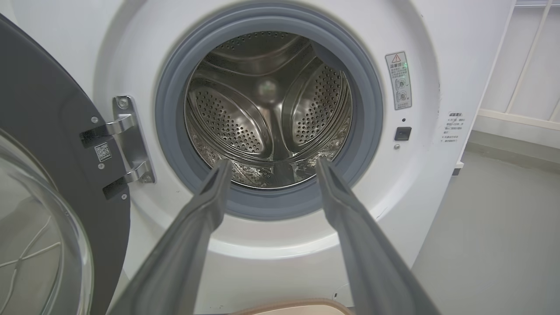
1. depth from camera for point (314,229)
Report lengths in millimetres. Answer in JSON.
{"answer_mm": 425}
2. Not the pixel distance, the real one: how far is the drum at (269,114) from point (267,228) in millimetres? Answer in JSON.
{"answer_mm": 399}
3. How much distance separates the camera from the drum at (269,114) in millimetres? Answer in JSON.
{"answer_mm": 711}
